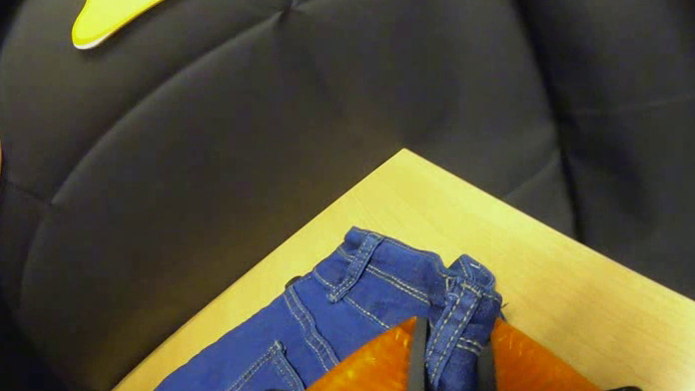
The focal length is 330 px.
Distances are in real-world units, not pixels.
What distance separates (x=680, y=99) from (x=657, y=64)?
0.067m

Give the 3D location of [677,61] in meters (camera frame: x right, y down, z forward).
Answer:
(0.398, -0.199, 0.202)

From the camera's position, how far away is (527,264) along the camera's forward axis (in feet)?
0.600

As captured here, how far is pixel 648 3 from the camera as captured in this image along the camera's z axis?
7.27 inches

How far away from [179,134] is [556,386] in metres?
0.350

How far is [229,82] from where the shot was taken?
0.288 m

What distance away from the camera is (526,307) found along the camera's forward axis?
162mm

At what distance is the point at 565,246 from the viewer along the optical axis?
173mm

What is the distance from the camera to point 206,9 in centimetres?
24.1

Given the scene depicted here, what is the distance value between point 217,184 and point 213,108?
0.091 metres

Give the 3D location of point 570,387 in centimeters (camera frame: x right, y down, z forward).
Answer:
(5.1, 5.9, 5.3)

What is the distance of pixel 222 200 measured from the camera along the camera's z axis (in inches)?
13.62

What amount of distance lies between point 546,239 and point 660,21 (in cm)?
36.5

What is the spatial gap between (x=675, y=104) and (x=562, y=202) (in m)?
0.316

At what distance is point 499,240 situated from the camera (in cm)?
21.0

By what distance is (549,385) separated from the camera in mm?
57

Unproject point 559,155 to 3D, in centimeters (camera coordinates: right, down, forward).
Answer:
(37.7, -8.3, 47.8)
